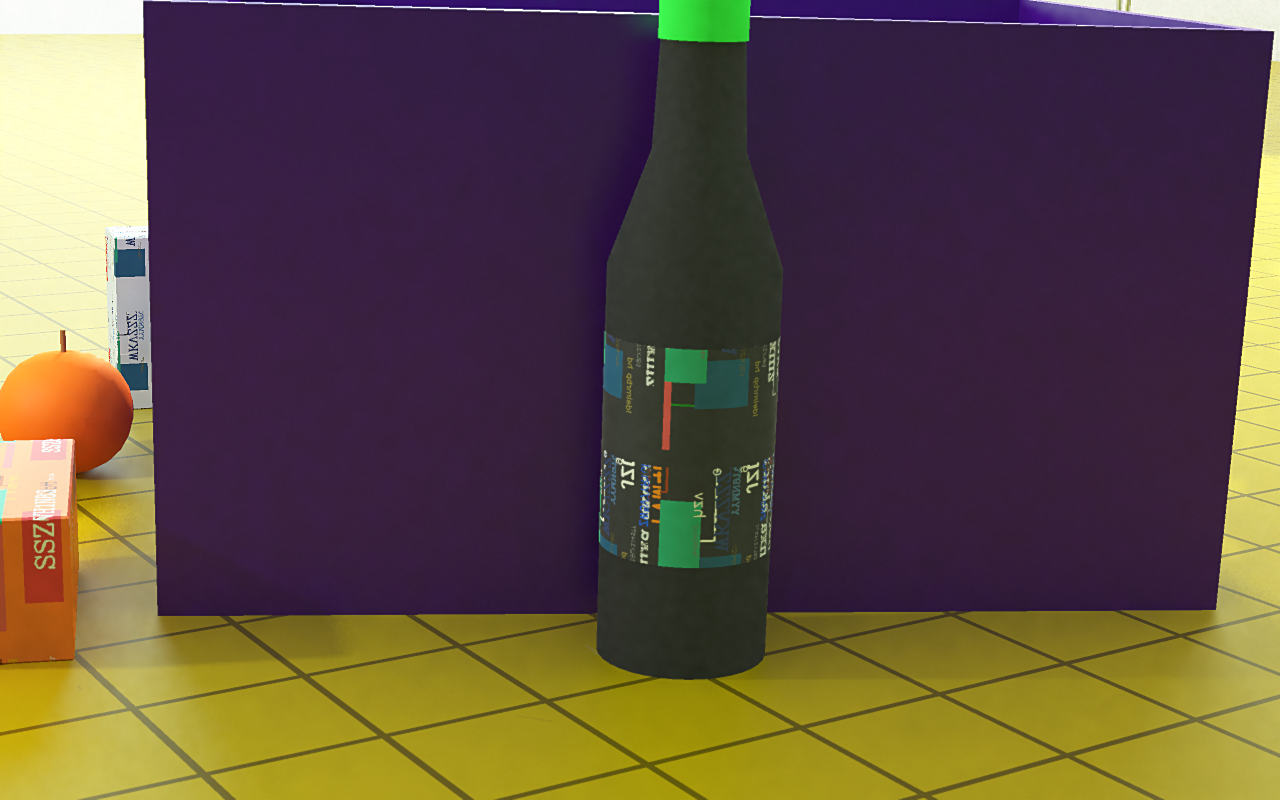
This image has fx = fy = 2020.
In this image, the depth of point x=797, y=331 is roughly 74 centimetres.
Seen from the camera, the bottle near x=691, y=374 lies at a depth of 67 centimetres.
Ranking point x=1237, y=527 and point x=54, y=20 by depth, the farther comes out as point x=54, y=20.
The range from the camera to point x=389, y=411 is 73 centimetres.
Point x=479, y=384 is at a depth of 73 centimetres.
